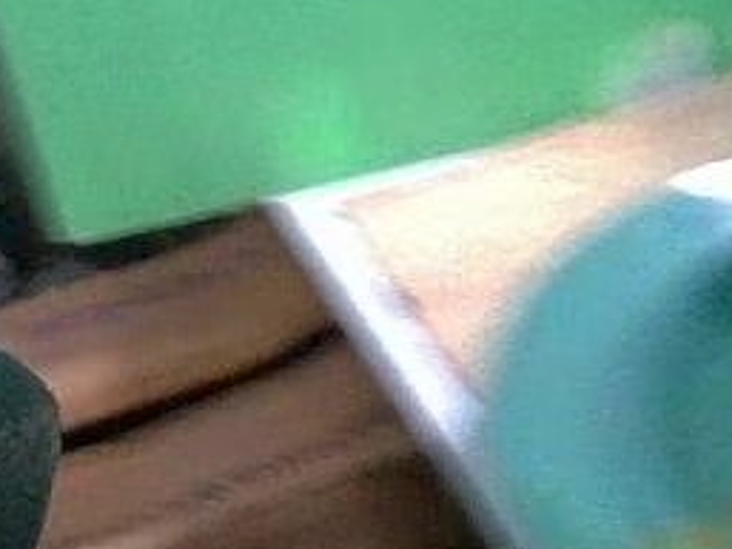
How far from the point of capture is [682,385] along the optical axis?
0.290 m

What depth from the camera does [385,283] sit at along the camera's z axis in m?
0.391

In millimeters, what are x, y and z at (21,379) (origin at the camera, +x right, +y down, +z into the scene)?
(-28, 9, 94)

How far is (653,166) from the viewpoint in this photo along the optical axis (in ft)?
1.428

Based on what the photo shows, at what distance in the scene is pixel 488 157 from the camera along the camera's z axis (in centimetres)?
46.6

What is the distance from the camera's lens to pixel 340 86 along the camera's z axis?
1.484 feet

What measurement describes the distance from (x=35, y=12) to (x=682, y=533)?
1.010 feet

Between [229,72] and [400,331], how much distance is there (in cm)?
14.1

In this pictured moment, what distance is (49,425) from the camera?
9.9cm

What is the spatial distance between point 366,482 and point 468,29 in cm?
24.1

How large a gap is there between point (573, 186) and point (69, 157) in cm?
19.4

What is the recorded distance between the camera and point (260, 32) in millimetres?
440

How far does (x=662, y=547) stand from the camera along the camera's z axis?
0.743 ft

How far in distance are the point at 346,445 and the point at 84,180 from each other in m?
0.210

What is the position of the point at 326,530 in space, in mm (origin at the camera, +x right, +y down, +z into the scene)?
(-20, 130, 585)

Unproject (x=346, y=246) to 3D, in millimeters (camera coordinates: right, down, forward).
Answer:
(-7, -10, 420)

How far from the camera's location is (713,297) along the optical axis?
313 millimetres

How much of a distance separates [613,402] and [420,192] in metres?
0.186
